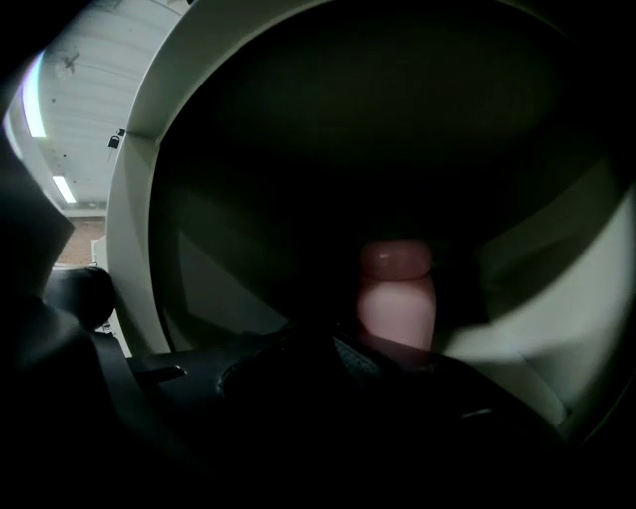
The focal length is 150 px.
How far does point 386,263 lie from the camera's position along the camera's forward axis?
10.1 cm

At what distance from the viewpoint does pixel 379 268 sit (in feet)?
0.356

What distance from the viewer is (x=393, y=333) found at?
4.19 inches

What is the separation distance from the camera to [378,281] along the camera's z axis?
11.2cm

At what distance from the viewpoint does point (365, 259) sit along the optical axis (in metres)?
0.112

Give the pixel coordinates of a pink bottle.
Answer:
(397,298)

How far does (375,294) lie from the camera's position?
0.365 feet
